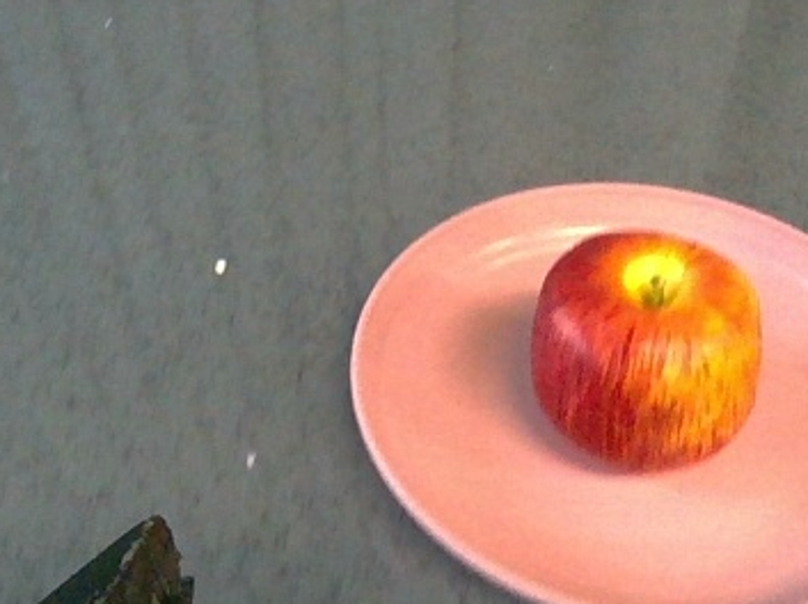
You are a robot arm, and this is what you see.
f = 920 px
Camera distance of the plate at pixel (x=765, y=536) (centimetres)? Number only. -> 28.1
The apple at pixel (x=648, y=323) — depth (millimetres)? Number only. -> 257
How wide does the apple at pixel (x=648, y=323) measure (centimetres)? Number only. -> 6.6
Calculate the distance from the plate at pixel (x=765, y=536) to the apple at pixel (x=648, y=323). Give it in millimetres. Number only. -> 81
